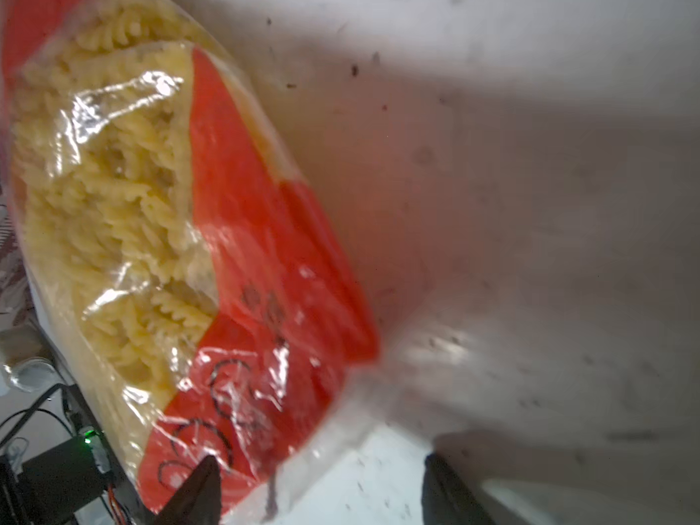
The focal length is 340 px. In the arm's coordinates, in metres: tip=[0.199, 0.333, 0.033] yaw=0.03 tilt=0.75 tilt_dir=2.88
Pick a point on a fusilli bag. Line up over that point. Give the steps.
Fusilli bag: at (197, 288)
Going straight down, the gripper lands at: (362, 430)
Offset right in the image: about -0.038 m
Offset up in the image: about 0.046 m
Image right, in the arm's axes = (cos(yaw), sin(yaw)) = (cos(0.03), sin(0.03)) = (1.000, 0.030)
Image up, in the arm's axes = (-sin(yaw), cos(yaw)) = (-0.030, 1.000)
Move = offset right * image right + offset up * image up = -0.038 * (1.000, 0.030) + 0.046 * (-0.030, 1.000) = (-0.039, 0.045) m
Goal = tip + move = (0.199, 0.333) + (-0.039, 0.045) = (0.160, 0.378) m
Distance to move = sqrt((-0.039)^2 + 0.045^2) = 0.060 m
Lined up already (within 0.02 m)? 0.060 >= 0.02, so no
